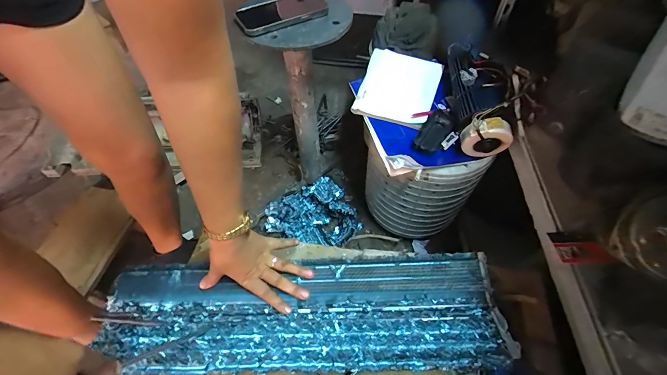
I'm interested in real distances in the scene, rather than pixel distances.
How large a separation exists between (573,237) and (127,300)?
0.683 m

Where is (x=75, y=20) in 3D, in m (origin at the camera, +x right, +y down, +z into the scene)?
(-0.337, -0.218, 0.412)

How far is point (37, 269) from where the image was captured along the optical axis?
0.515 meters

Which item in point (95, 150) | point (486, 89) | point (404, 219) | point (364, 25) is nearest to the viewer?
point (95, 150)

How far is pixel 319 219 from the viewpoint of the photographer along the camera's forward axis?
0.948 meters

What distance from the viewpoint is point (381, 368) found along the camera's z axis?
0.390 meters

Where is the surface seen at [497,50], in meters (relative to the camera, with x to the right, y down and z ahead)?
(0.377, -0.315, 0.724)

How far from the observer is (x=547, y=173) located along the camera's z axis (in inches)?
21.62

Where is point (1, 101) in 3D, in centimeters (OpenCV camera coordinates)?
(-151.8, -39.2, 144.1)

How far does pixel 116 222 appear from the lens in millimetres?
793

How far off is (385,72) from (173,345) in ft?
2.235

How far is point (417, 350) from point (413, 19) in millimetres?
794

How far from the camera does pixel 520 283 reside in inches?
18.26

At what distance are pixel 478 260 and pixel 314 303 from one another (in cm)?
25.4

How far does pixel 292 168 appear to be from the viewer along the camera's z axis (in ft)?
3.701

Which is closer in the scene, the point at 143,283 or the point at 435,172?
the point at 143,283

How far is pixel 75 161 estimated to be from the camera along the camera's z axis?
111.4 centimetres

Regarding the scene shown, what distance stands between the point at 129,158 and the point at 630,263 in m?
0.732

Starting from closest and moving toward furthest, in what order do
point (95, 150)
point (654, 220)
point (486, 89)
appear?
point (654, 220) → point (95, 150) → point (486, 89)

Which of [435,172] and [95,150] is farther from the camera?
[435,172]

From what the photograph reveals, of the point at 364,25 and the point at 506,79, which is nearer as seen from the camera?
the point at 506,79

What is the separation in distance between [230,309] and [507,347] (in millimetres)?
385

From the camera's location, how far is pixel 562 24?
61.1cm
